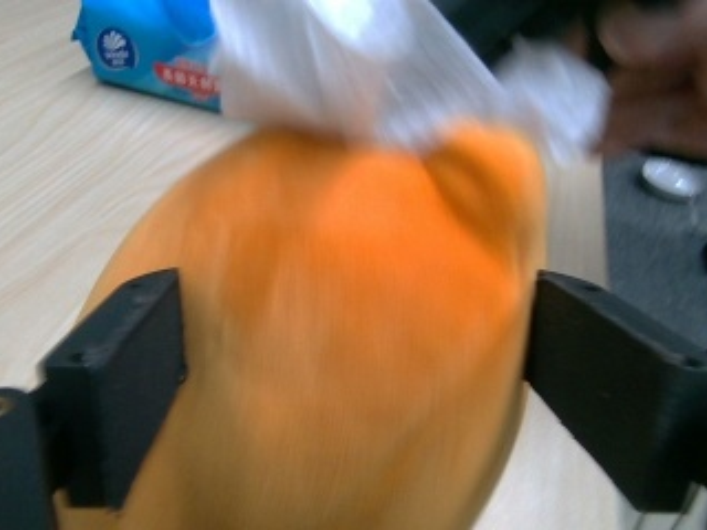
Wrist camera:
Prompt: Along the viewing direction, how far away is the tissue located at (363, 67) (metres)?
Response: 0.087 m or so.

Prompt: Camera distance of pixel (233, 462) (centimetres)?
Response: 8.2 cm, roughly.

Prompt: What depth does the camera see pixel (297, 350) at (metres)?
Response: Around 0.083 m.

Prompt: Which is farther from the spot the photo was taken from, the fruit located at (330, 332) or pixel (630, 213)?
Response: It's pixel (630, 213).

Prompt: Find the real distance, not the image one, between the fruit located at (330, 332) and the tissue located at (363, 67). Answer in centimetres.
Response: That's roughly 4.8 cm.

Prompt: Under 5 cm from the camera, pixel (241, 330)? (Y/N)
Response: N.

